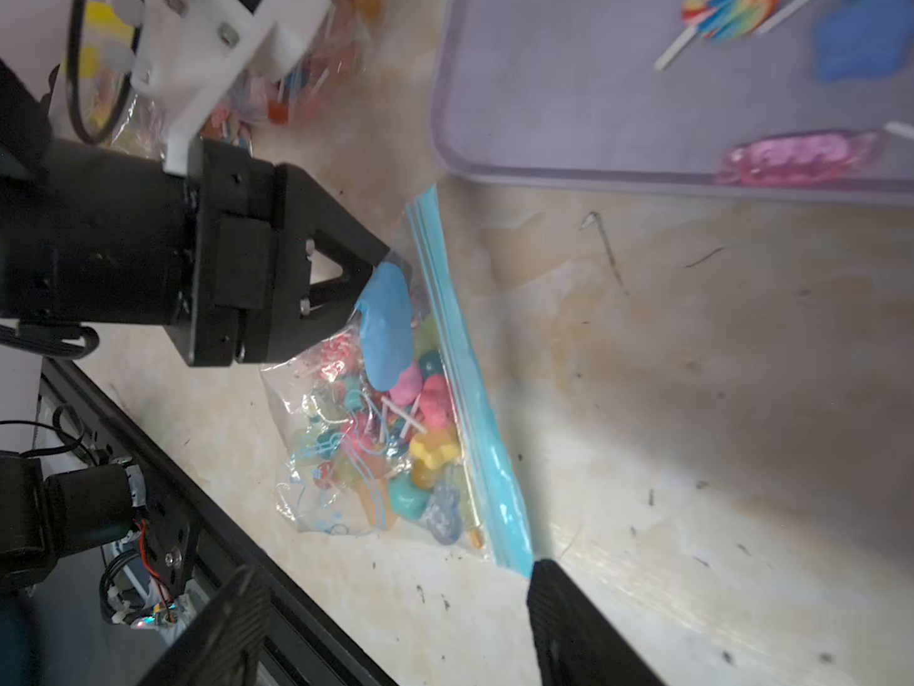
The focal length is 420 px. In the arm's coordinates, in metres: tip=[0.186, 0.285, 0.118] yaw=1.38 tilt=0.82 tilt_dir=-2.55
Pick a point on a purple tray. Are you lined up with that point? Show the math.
Purple tray: pixel (554, 106)
Where the gripper would land if it went straight down: (553, 495)
Gap right in the picture ≈ 0.007 m
Gap up in the picture ≈ 0.159 m
Picture right, in the arm's axes = (cos(yaw), sin(yaw)) = (cos(1.38), sin(1.38)) = (0.190, 0.982)
Picture up, in the arm's axes = (-sin(yaw), cos(yaw)) = (-0.982, 0.190)
Move = gap right × picture right + gap up × picture up = 0.007 × (0.190, 0.982) + 0.159 × (-0.982, 0.190) = (-0.155, 0.037) m
Target = tip + move = (0.186, 0.285) + (-0.155, 0.037) = (0.031, 0.322) m
Length of the move = √((-0.155)² + 0.037²) = 0.159 m
Lined up (within 0.02 m)? 0.159 ≥ 0.02, so no
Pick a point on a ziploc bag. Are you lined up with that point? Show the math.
Ziploc bag: pixel (395, 451)
Where the gripper would land if it went straight down: (553, 495)
Gap right in the picture ≈ -0.078 m
Gap up in the picture ≈ 0.012 m
Picture right, in the arm's axes = (cos(yaw), sin(yaw)) = (cos(1.38), sin(1.38)) = (0.190, 0.982)
Picture up, in the arm's axes = (-sin(yaw), cos(yaw)) = (-0.982, 0.190)
Move = gap right × picture right + gap up × picture up = -0.078 × (0.190, 0.982) + 0.012 × (-0.982, 0.190) = (-0.027, -0.074) m
Target = tip + move = (0.186, 0.285) + (-0.027, -0.074) = (0.159, 0.211) m
Length of the move = √((-0.027)² + (-0.074)²) = 0.079 m
Lined up (within 0.02 m)? 0.079 ≥ 0.02, so no
